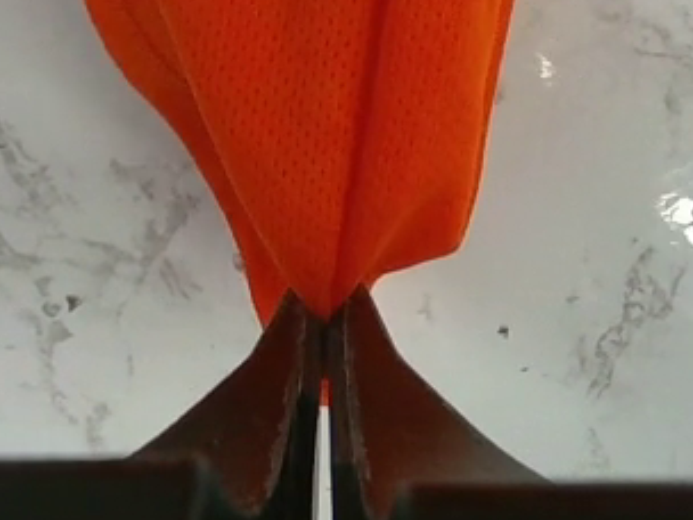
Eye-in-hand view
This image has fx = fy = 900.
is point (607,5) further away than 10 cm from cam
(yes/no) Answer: Yes.
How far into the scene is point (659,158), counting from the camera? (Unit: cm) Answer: Estimated at 16 cm.
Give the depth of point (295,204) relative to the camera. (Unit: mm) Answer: I'd estimate 115 mm.
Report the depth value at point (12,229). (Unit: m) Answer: Estimated at 0.16 m.
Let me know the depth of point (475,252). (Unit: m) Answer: About 0.17 m.
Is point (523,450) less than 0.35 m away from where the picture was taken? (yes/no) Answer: Yes.
